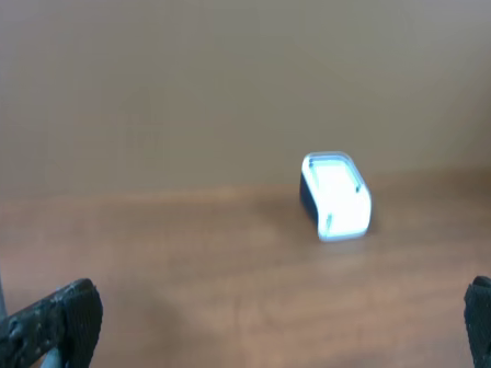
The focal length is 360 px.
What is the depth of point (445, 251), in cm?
54.2
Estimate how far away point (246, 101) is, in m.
0.614
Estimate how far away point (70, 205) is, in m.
0.588
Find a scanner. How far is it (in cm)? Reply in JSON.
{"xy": [335, 196], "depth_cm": 54.6}
